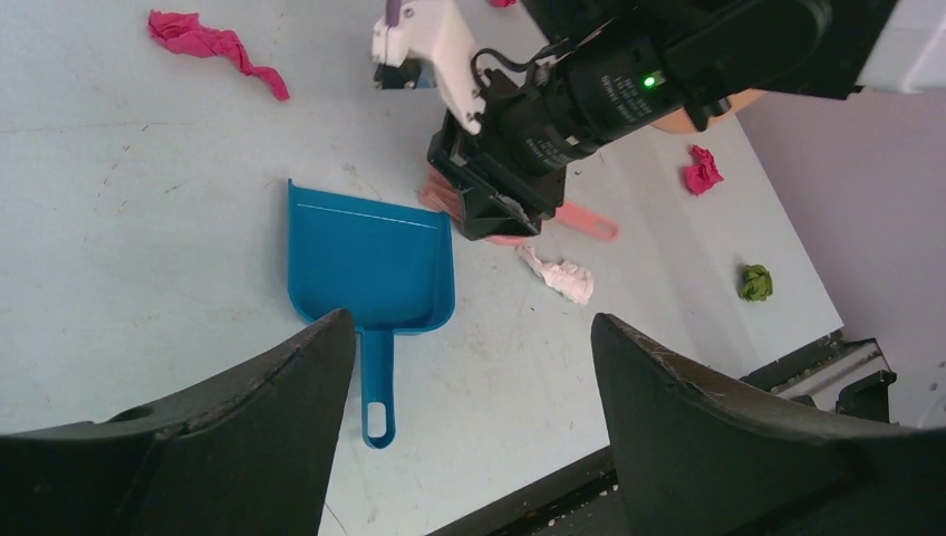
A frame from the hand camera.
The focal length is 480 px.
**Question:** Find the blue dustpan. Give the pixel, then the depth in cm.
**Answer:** (374, 268), 35.4 cm

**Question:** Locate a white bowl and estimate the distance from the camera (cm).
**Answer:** No white bowl visible

